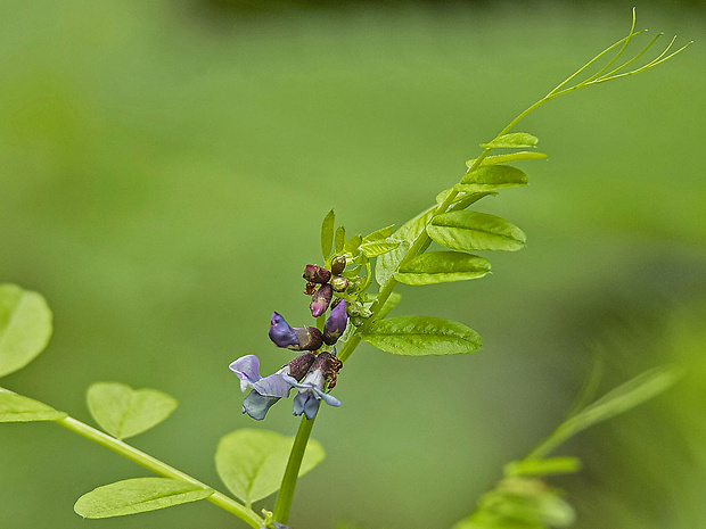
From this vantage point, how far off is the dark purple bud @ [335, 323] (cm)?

The dark purple bud @ [335, 323] sits about 16.4 centimetres away.

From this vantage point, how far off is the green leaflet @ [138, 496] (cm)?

The green leaflet @ [138, 496] sits about 17.9 centimetres away.

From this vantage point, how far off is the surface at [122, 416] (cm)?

The surface at [122, 416] sits about 22.0 centimetres away.

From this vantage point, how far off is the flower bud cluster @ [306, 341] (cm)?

The flower bud cluster @ [306, 341] sits about 17.1 centimetres away.

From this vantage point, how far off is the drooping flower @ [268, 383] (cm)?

The drooping flower @ [268, 383] sits about 15.9 centimetres away.

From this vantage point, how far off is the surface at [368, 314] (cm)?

The surface at [368, 314] sits about 17.0 centimetres away.

